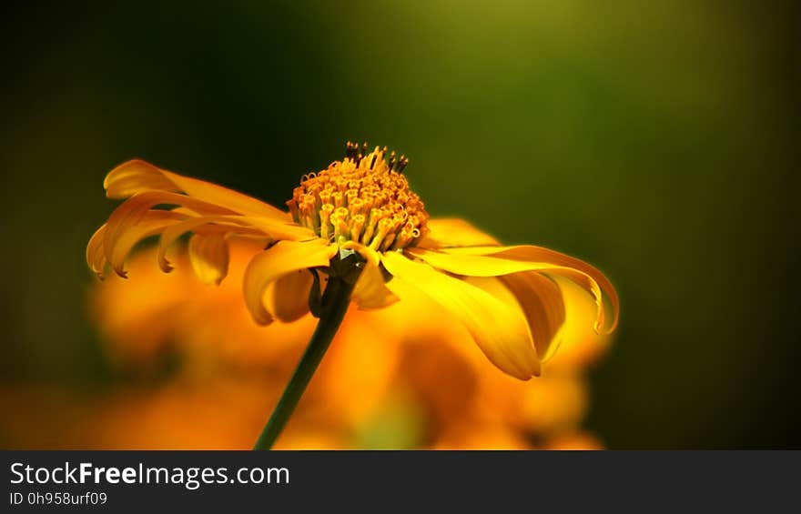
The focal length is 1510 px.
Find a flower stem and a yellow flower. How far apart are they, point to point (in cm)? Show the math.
Flower stem: pixel (309, 358), depth ≈ 18.8 cm
Yellow flower: pixel (363, 230), depth ≈ 20.2 cm
Difference across the image ≈ 1.7 cm
Depth difference = 20.2 - 18.8 = 1.4 cm
Total distance = √(difference across the image² + depth difference²) = √(1.7² + 1.4²) = 2.2 cm
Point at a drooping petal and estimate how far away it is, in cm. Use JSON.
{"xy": [527, 264], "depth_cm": 19.9}
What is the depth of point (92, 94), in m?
0.274
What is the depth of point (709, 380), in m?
0.279
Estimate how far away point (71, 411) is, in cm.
24.8
